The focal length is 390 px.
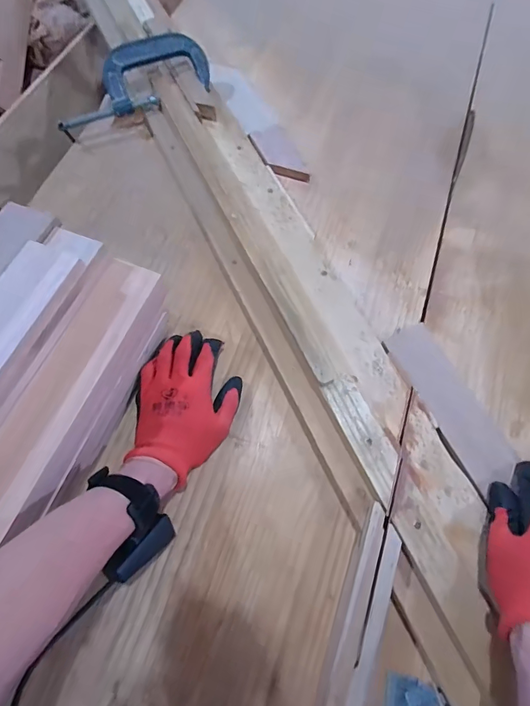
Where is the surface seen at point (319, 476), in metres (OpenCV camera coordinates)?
(0.062, 0.142, 0.447)

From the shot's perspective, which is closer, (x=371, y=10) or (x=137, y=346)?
(x=137, y=346)

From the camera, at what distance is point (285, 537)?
0.423 metres

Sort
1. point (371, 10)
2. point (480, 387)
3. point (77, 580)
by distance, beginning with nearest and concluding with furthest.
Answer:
point (77, 580) → point (480, 387) → point (371, 10)

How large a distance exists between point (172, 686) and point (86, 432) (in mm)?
257

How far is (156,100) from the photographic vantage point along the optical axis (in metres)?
0.651

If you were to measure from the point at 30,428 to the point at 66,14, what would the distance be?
4.431ft

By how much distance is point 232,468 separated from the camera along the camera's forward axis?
44.9 cm

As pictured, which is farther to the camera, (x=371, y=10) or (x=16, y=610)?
(x=371, y=10)

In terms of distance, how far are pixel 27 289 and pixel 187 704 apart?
1.389 ft

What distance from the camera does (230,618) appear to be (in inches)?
15.46

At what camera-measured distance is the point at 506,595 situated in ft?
1.137

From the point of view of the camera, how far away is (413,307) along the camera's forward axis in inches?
20.97

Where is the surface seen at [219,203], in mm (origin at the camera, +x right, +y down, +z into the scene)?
(-63, -206, 537)

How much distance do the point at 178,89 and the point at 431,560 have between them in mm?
757

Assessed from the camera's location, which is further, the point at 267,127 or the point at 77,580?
the point at 267,127

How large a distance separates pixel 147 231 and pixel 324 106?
39.0 cm

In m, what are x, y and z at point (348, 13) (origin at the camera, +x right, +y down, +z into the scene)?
(0.180, -0.732, 0.840)

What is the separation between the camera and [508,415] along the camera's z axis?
1.546 feet

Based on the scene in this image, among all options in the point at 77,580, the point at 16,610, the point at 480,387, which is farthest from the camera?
the point at 480,387

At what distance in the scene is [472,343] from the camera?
0.506 meters

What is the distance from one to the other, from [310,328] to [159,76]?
0.529 metres

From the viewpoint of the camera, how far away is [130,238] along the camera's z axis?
578mm
